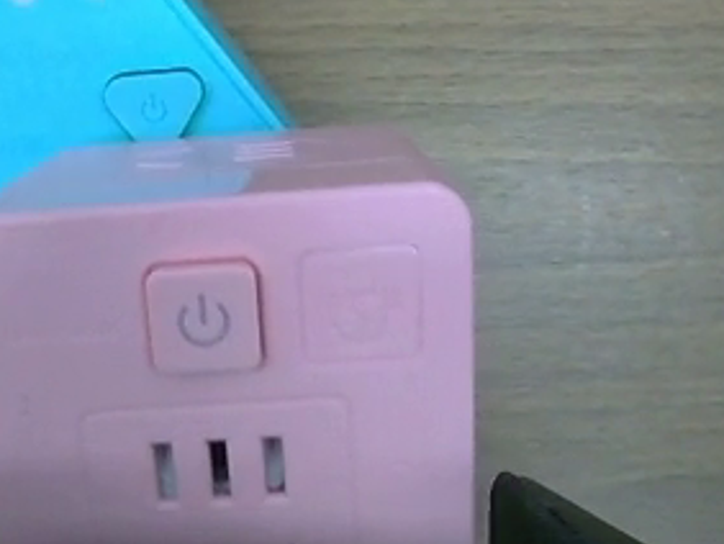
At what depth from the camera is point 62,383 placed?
0.11 metres

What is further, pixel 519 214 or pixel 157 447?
pixel 519 214

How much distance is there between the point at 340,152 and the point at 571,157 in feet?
0.29

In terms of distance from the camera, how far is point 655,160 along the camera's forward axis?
0.21 m

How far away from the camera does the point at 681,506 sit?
0.21 metres

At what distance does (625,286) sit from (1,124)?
0.12 metres

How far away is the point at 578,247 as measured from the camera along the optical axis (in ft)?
0.69

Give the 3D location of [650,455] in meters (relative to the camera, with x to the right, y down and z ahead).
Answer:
(0.058, 0.037, 0.211)

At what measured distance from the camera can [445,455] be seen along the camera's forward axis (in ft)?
0.39

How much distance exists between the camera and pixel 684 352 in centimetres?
21.2

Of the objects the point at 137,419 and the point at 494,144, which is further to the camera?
the point at 494,144

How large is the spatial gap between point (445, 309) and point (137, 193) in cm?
3.7

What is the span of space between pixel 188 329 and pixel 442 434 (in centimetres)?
3.1

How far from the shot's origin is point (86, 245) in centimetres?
10.8

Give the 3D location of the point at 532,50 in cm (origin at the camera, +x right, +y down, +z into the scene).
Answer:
(3.3, -4.3, 21.1)

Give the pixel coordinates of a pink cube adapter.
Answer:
(211, 393)

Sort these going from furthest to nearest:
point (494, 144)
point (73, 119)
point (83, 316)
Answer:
point (494, 144), point (73, 119), point (83, 316)

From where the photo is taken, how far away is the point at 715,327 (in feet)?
0.70
